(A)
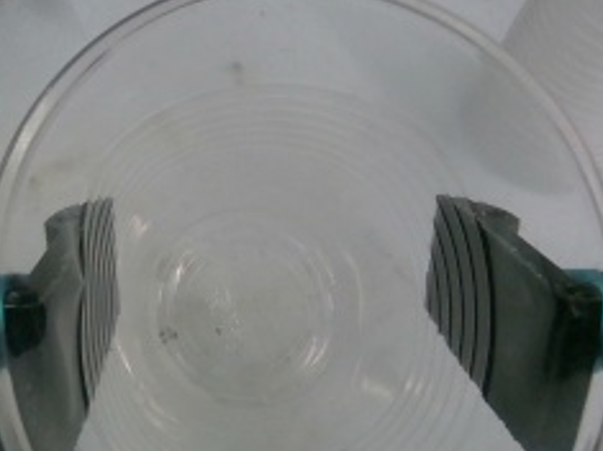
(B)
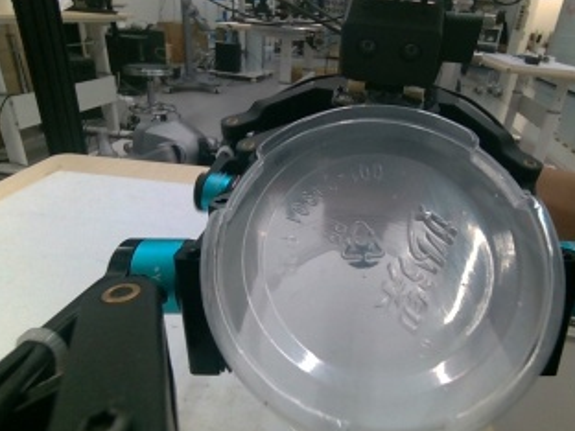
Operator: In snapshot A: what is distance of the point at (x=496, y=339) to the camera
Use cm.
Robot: 7.8
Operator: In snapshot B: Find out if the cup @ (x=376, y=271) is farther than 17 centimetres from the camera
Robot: no
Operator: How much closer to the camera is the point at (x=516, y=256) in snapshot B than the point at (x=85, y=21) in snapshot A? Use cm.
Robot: 21.4
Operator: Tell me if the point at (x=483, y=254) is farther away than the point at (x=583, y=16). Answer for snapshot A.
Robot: no
